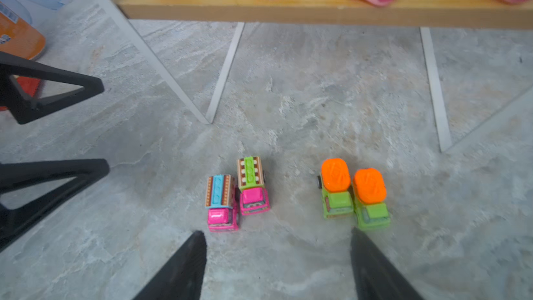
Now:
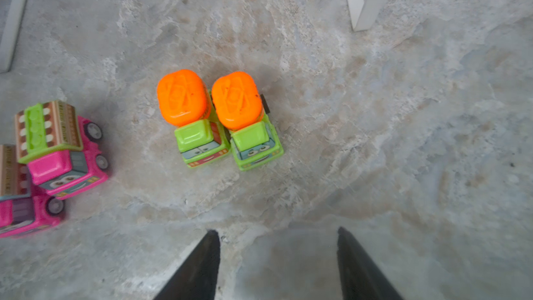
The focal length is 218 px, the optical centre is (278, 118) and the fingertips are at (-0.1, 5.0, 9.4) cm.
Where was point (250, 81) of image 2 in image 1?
[380, 176]
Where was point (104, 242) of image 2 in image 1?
[261, 251]
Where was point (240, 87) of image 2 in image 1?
[375, 179]
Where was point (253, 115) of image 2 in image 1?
[381, 198]
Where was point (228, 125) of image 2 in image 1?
[366, 200]
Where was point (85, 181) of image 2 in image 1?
[261, 208]
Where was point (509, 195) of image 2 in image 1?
out of view
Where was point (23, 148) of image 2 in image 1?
[243, 181]
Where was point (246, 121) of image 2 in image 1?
[376, 200]
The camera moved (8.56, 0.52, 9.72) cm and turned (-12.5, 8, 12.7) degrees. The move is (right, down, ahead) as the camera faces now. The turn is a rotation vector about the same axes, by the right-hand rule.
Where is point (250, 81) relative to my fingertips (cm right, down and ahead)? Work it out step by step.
Match in image 1: (380, 176)
Lens distortion: small
With the camera's turn undone = (380, 176) rotated by (12.5, -8, -12.7) degrees = (348, 107)
Disparity in x = 348 - 250 = 98 px
Pixels from centre = 348 - 278 = 70 px
Depth = (focal length * move right - pixels from centre * move ahead) / disparity = (218 * 8.56 - 70 * 9.72) / 98 = (1866.08 - 680.4) / 98 = 1185.68 / 98 = 12.1 cm
Right of the camera ≈ -1.5 cm
Down from the camera ≈ -1.9 cm
From the fingertips = (right, down, depth) - fingertips = (-1.5, -1.9, 12.1) - (-0.1, 5.0, 9.4) = (-1.4, -6.9, 2.7) cm
If I closed now, would that point be between the fingertips? no
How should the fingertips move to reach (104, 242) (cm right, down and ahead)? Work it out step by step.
Match in image 1: (261, 251)
Lens distortion: small
With the camera's turn undone = (261, 251) rotated by (12.5, -8, -12.7) degrees = (256, 197)
Disparity in x = 256 - 104 = 152 px
Pixels from centre = 256 - 278 = -22 px
Depth = (focal length * move right - pixels from centre * move ahead) / disparity = (218 * 8.56 - (-22) * 9.72) / 152 = (1866.08 - (-213.84)) / 152 = 2079.92 / 152 = 13.7 cm
Right of the camera ≈ -10.9 cm
Down from the camera ≈ 7.3 cm
From the fingertips = (right, down, depth) - fingertips = (-10.9, 7.3, 13.7) - (-0.1, 5.0, 9.4) = (-10.8, 2.3, 4.3) cm
If I closed now, would that point be between the fingertips? no
